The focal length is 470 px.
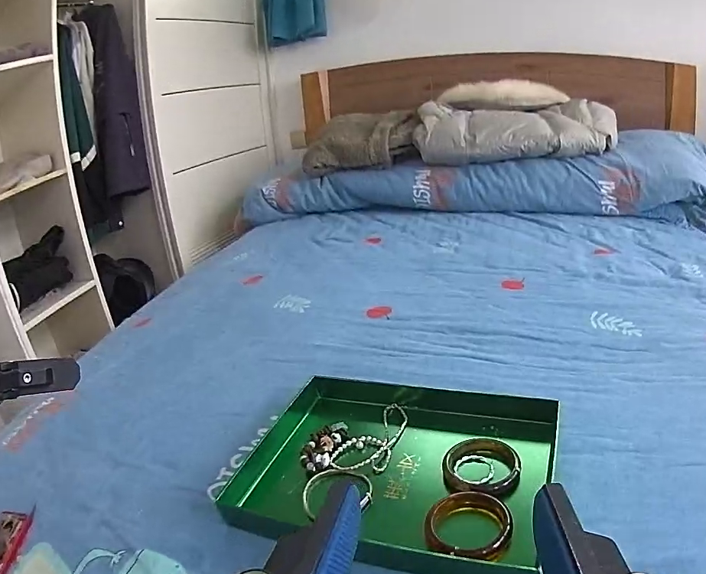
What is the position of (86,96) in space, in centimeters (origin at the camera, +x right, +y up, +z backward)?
(-93.2, 67.9, -133.4)

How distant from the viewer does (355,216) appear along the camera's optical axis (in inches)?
57.34

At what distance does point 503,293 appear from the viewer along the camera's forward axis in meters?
0.80

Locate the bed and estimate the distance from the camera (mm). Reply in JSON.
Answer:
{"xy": [589, 324], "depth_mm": 670}

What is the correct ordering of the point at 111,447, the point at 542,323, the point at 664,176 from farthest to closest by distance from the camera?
the point at 664,176
the point at 542,323
the point at 111,447

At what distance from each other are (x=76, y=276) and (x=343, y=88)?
1.25m

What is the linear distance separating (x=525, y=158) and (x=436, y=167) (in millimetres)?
267

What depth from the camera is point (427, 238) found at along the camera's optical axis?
115.6cm

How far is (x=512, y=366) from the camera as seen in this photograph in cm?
58.9

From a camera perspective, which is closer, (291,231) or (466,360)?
(466,360)

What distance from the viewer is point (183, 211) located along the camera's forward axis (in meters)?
1.67

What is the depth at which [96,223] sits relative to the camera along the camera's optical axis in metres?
1.43

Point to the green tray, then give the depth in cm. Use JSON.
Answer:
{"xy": [253, 475], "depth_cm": 45.7}

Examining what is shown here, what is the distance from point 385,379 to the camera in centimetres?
60.5

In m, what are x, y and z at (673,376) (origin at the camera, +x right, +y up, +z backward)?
(0.416, -0.106, -0.505)

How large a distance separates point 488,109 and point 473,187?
11.00 inches

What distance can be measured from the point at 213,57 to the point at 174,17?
27.1 cm

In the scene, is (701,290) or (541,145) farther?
(541,145)

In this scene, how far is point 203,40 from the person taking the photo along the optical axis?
164.1cm
